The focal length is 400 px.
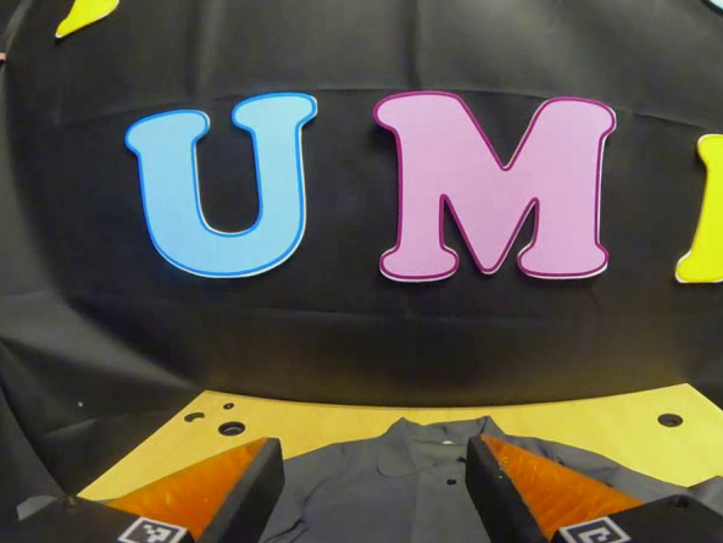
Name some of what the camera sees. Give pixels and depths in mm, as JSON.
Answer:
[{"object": "black cloth wall", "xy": [450, 40], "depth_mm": 465}, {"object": "wooden desk", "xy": [610, 425], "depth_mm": 552}]

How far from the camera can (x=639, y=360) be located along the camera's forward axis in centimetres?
59.7

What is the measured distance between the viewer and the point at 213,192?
0.577m

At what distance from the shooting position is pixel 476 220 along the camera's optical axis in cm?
54.1

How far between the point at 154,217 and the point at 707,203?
96.2 cm

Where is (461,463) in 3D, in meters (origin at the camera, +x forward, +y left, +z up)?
(0.521, -0.151, -0.336)

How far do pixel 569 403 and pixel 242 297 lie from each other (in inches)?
26.03

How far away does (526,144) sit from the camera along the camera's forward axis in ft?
1.613

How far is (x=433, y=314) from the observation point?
61.6 centimetres

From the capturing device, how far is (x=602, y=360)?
60.5 centimetres

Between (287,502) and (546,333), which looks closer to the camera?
(287,502)

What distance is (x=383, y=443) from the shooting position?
58.9cm

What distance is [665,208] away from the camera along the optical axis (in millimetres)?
489

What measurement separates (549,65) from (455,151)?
22.0cm

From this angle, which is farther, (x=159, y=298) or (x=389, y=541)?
(x=159, y=298)

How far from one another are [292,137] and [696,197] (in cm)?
68.0

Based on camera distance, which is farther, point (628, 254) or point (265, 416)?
point (265, 416)

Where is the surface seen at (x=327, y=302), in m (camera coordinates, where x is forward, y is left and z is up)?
(0.631, 0.056, -0.056)
